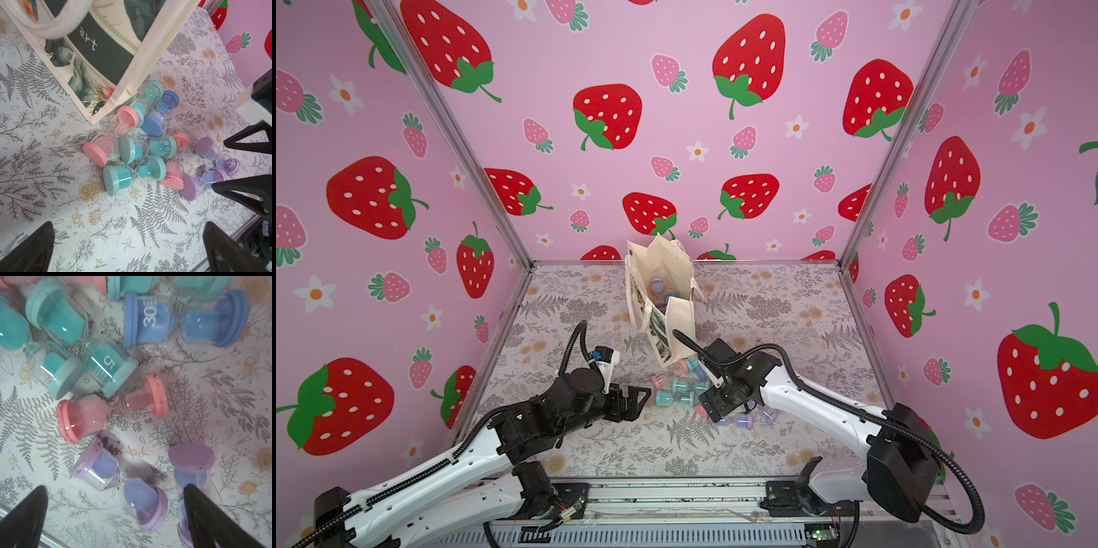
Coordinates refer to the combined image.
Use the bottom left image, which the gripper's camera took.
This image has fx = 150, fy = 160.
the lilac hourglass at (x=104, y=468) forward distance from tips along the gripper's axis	5 cm
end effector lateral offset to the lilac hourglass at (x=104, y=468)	1 cm to the left
